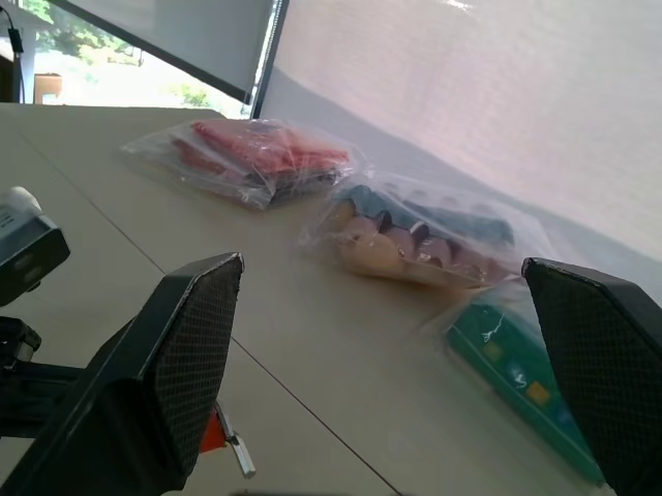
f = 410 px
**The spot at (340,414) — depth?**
32.3 centimeters.

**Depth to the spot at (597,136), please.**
65.0 centimeters.

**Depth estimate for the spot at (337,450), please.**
29.6 centimeters.

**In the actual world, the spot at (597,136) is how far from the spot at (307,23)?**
62.2 centimeters.

